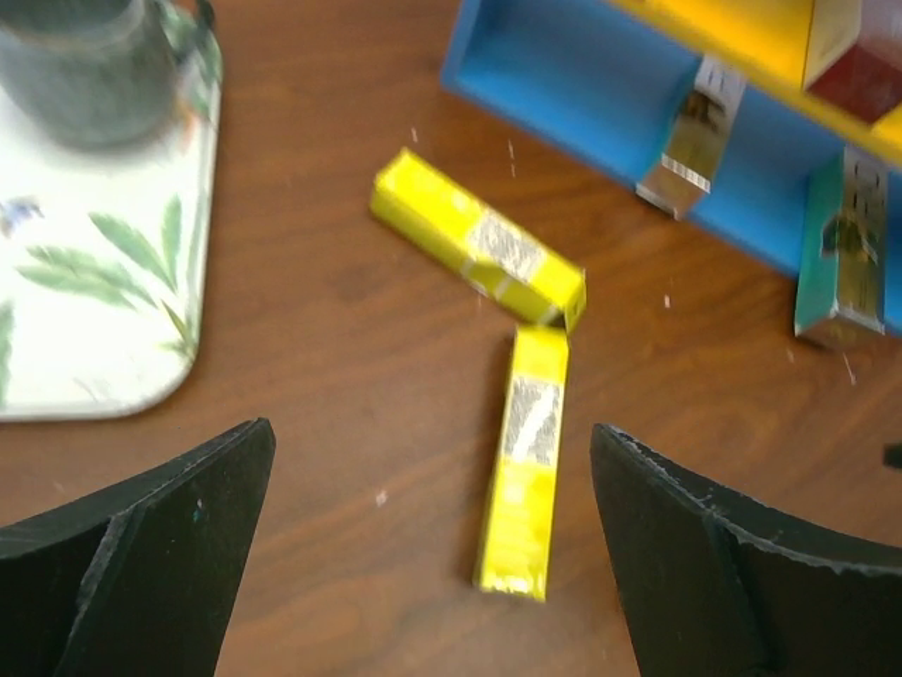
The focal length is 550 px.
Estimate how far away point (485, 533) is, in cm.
31.7
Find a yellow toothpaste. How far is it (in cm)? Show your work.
Position in the image: (417, 200)
Edge pixels: (378, 174), (580, 314)
Size in pixels = √((580 - 378)² + (314 - 174)²) = 246 px
Actual size ≈ 17.4 cm
Distance = focal length × actual size / size in pixels = 550 × 17.4 / 246 = 38.9 cm
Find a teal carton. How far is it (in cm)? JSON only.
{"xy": [843, 243], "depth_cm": 45.5}
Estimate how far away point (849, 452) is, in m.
0.443
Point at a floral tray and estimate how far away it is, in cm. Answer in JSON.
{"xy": [104, 232], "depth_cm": 34.2}
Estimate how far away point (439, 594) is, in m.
0.323
